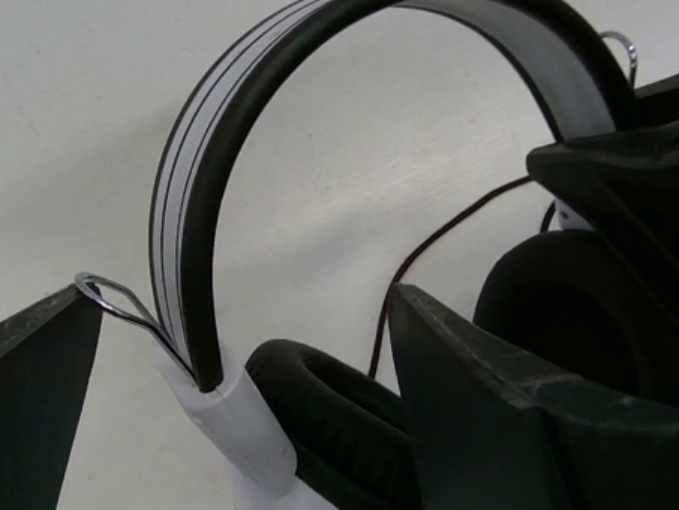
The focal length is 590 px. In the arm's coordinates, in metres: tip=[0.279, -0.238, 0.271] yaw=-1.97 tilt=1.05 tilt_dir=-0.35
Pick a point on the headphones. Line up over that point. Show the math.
Headphones: at (309, 432)
Going straight down, the gripper lands at: (292, 314)
Error right in the picture ≈ 0.016 m
Error up in the picture ≈ -0.039 m
Picture right, in the arm's axes = (cos(yaw), sin(yaw)) = (cos(-1.97), sin(-1.97)) = (-0.389, -0.921)
Picture up, in the arm's axes = (-sin(yaw), cos(yaw)) = (0.921, -0.389)
Move = error right × picture right + error up × picture up = 0.016 × (-0.389, -0.921) + (-0.039) × (0.921, -0.389) = (-0.042, 0.000) m
New position = tip + move = (0.279, -0.238) + (-0.042, 0.000) = (0.237, -0.238) m
Length of the move = √((-0.042)² + 0.000²) = 0.042 m
Lined up already (within 0.02 m)? 0.042 ≥ 0.02, so no
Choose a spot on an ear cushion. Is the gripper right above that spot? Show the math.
Ear cushion: at (559, 297)
Going straight down, the gripper lands at: (292, 314)
Error right in the picture ≈ 0.110 m
Error up in the picture ≈ 0.002 m
Picture right, in the arm's axes = (cos(yaw), sin(yaw)) = (cos(-1.97), sin(-1.97)) = (-0.389, -0.921)
Picture up, in the arm's axes = (-sin(yaw), cos(yaw)) = (0.921, -0.389)
Move = error right × picture right + error up × picture up = 0.110 × (-0.389, -0.921) + 0.002 × (0.921, -0.389) = (-0.041, -0.102) m
New position = tip + move = (0.279, -0.238) + (-0.041, -0.102) = (0.238, -0.340) m
Length of the move = √((-0.041)² + (-0.102)²) = 0.110 m
Lined up (within 0.02 m)? 0.110 ≥ 0.02, so no
